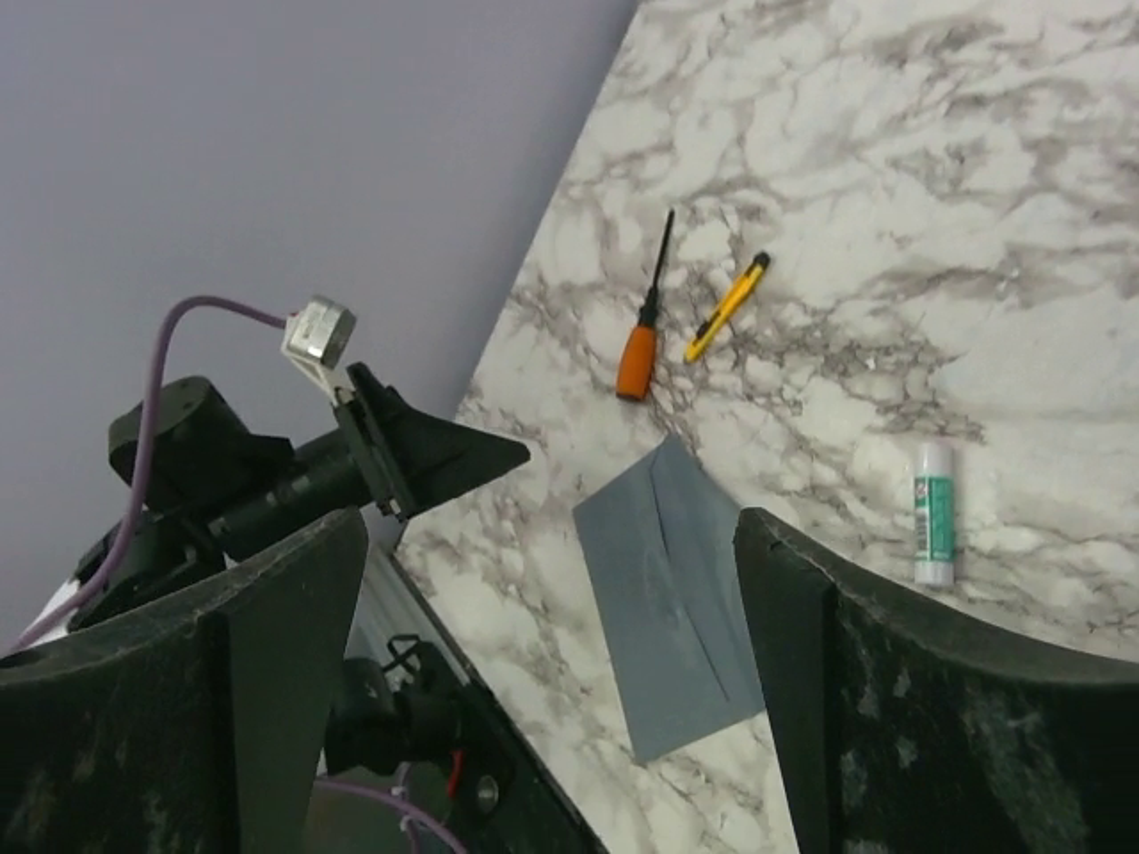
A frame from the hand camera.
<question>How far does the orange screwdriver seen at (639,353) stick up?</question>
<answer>The orange screwdriver seen at (639,353) rises 2.6 cm from the work surface.</answer>
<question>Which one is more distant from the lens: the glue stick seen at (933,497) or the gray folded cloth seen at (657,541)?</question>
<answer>Between the glue stick seen at (933,497) and the gray folded cloth seen at (657,541), the object deeper in the scene is the gray folded cloth.</answer>
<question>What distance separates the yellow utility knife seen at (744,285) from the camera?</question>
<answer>Judging by eye, the yellow utility knife seen at (744,285) is 54.9 cm from the camera.</answer>
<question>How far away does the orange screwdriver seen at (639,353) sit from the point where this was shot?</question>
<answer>The orange screwdriver seen at (639,353) is at a depth of 60.0 cm.</answer>
